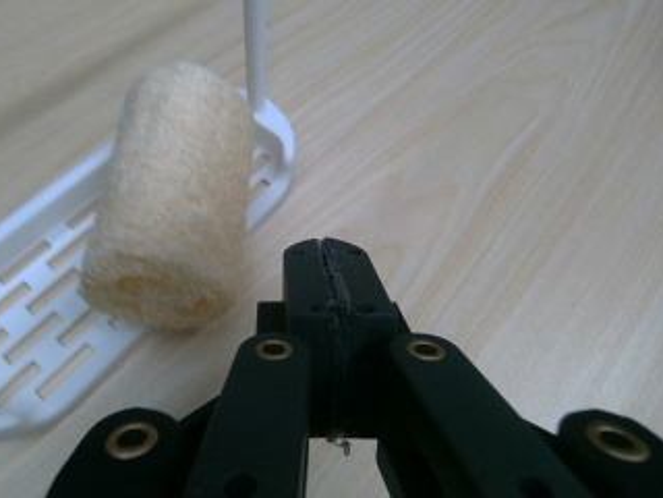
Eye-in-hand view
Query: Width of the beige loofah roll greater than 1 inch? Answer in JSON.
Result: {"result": true}
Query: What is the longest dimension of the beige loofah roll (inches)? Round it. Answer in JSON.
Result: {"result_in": 3}
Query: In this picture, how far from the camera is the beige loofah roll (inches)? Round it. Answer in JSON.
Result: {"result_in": 5}
